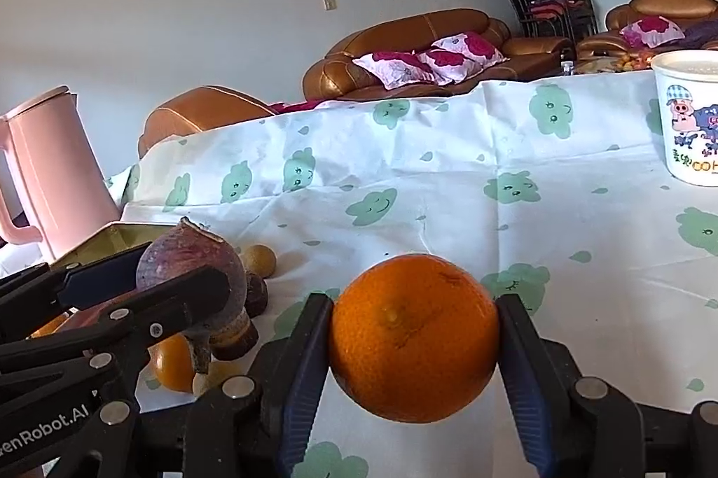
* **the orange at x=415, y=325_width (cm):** 4
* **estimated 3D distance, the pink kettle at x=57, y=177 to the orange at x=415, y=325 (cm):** 56
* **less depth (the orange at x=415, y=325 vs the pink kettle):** orange
